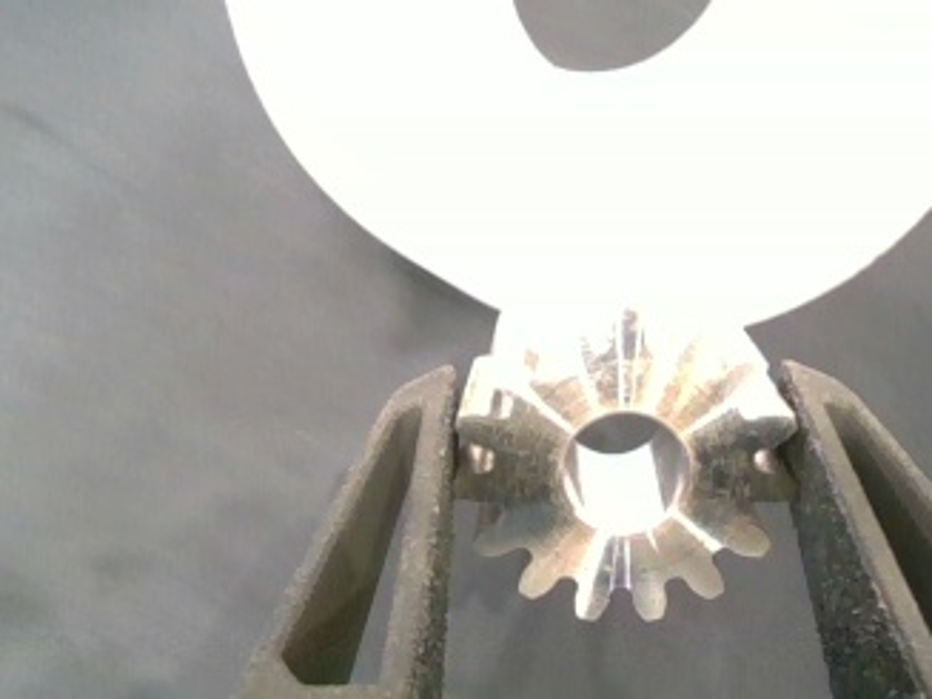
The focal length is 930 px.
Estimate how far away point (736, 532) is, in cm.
11.4
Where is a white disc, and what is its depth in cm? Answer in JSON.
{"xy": [705, 178], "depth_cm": 17.3}
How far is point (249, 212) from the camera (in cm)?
18.4
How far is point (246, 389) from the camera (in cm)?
19.2
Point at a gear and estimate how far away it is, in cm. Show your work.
Position in the image: (642, 398)
Edges: (625, 312), (625, 589)
Apparent size = 589 - 312 = 277 px
Actual size ≈ 3.4 cm
Depth = focal length · actual size / apparent size = 930 · 3.4 / 277 = 11.4 cm
